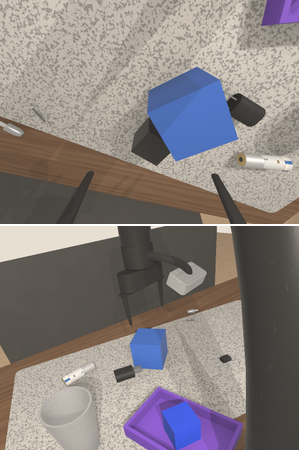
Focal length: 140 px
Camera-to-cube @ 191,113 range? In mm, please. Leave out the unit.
124

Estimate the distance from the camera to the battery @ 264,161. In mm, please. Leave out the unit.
207

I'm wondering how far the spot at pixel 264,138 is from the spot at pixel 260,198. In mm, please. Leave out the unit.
146

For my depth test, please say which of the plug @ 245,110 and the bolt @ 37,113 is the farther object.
bolt

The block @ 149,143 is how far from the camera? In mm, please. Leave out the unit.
172

